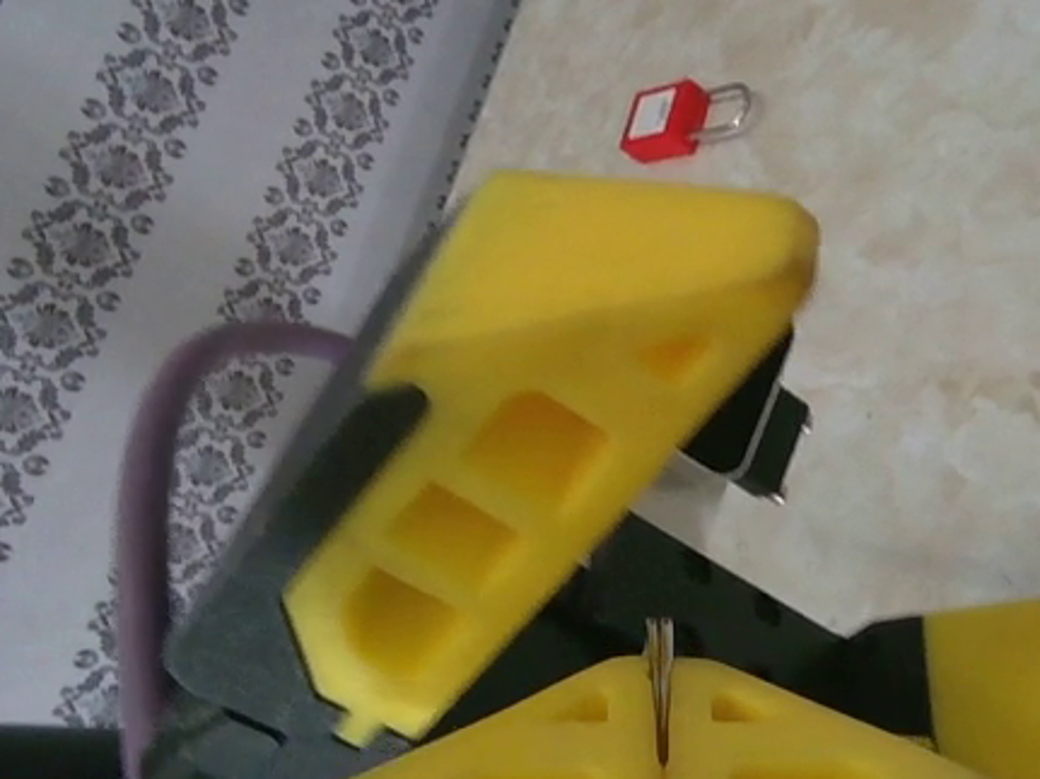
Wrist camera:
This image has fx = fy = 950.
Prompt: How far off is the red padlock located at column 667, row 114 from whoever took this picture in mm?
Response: 528 mm

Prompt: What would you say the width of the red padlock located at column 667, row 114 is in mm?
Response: 39 mm

